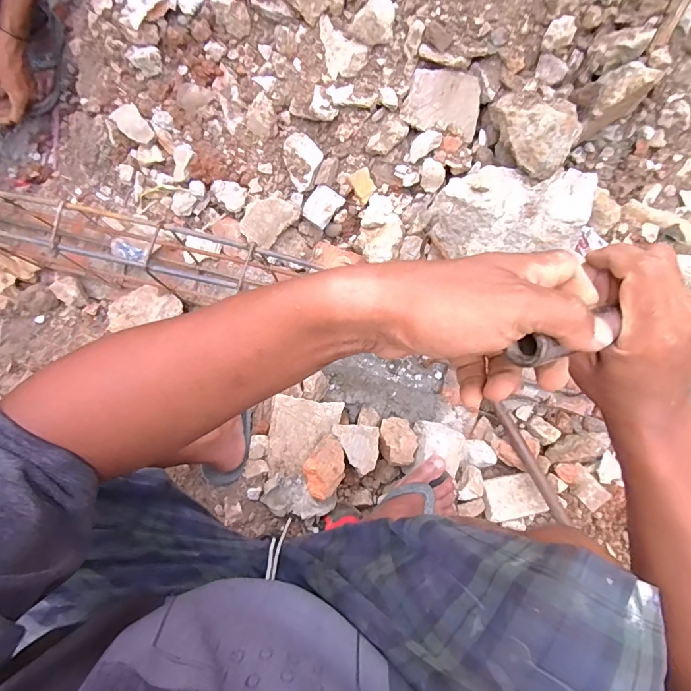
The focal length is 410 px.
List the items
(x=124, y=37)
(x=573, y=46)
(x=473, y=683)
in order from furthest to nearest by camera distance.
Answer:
(x=124, y=37) > (x=573, y=46) > (x=473, y=683)

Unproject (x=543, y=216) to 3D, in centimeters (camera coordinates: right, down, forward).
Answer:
(33.3, -21.7, 69.0)

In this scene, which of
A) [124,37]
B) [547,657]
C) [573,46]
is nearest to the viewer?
[547,657]

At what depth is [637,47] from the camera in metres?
0.623

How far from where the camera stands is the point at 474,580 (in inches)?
11.30

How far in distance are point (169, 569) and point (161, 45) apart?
0.855 m

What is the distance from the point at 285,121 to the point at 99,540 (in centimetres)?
74.1

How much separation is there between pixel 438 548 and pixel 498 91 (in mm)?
744

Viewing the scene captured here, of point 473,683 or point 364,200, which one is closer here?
point 473,683

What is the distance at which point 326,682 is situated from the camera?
0.280m

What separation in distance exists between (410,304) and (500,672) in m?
0.237

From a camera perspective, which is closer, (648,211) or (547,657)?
(547,657)

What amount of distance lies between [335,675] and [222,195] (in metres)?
0.794

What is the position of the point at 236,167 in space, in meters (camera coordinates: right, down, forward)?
(-0.219, -0.357, 0.823)

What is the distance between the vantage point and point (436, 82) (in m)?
0.727

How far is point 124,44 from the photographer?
29.40 inches

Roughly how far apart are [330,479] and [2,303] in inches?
27.89

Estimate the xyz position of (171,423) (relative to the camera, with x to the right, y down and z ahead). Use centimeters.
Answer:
(-10.2, 4.6, 24.2)

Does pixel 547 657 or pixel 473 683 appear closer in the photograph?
pixel 547 657

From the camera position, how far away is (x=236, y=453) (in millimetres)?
682

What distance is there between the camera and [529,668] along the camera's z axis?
0.243 m

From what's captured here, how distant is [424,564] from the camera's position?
33.6 centimetres

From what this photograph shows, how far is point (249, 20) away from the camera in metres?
0.760
